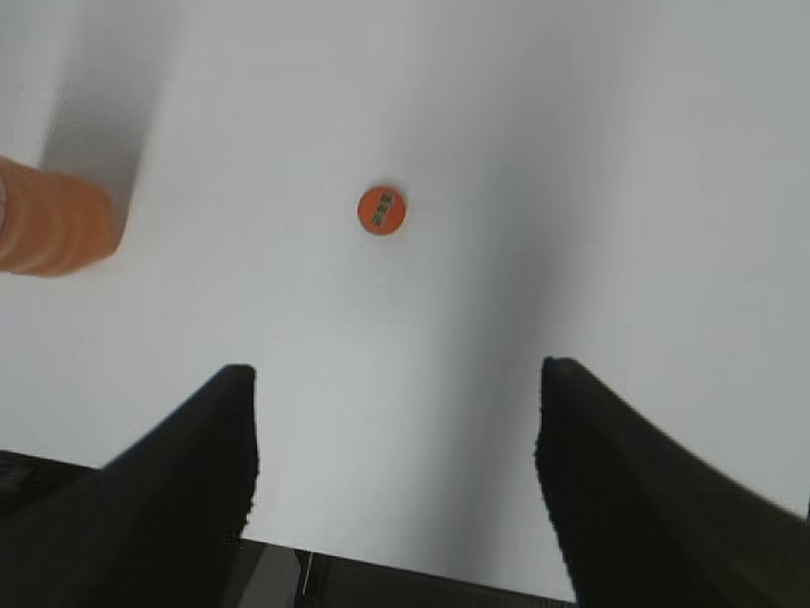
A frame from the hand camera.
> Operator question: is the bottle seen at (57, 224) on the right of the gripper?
no
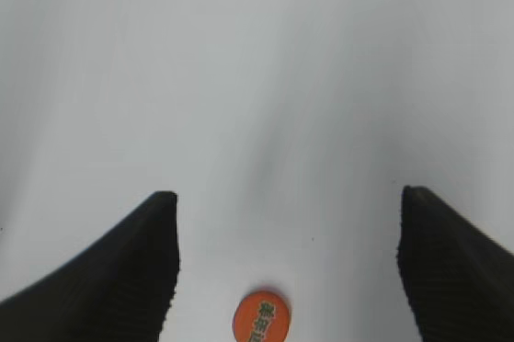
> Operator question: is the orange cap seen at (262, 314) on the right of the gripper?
no
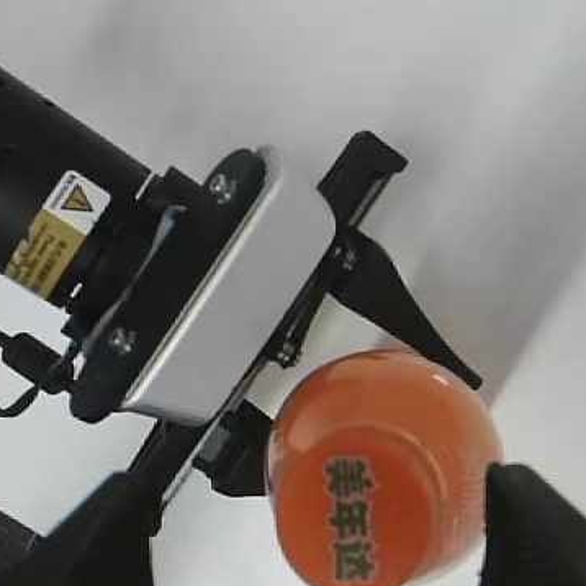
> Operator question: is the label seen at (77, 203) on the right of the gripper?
no
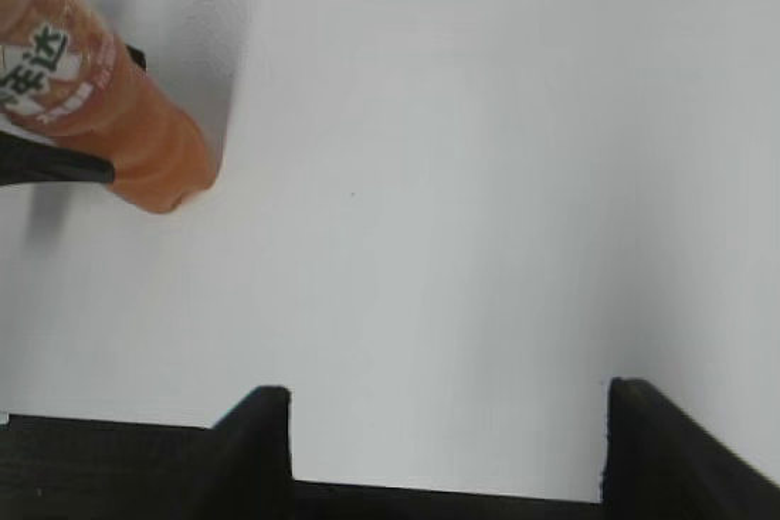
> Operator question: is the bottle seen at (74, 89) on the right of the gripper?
no
